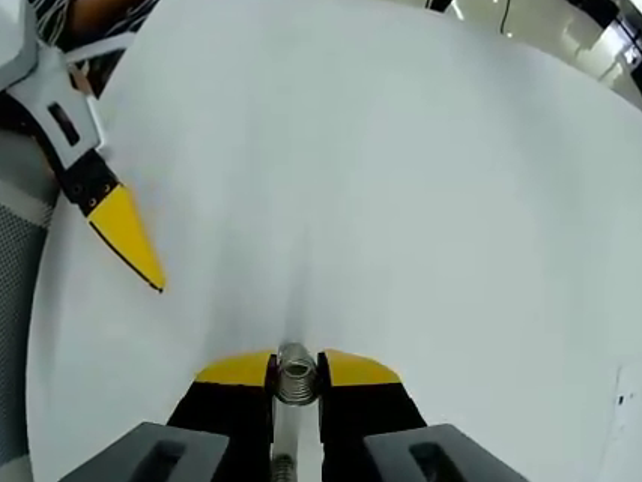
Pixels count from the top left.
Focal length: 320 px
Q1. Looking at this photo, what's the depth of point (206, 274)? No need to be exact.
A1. approximately 197 mm

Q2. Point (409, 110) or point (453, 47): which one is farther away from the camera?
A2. point (453, 47)

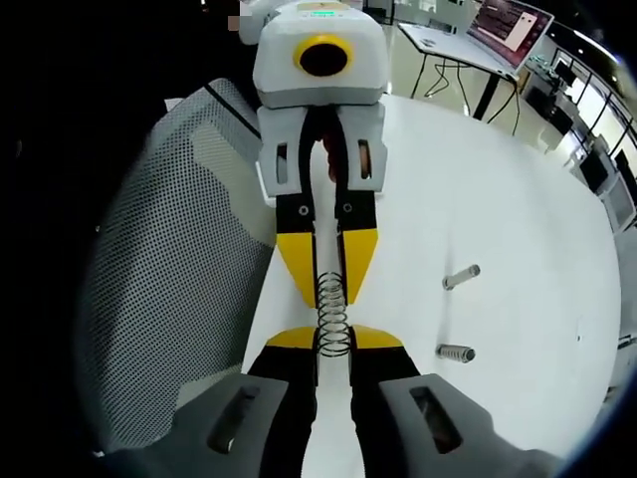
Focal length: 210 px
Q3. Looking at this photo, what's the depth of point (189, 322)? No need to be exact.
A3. approximately 169 mm

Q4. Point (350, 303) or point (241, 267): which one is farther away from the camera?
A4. point (241, 267)

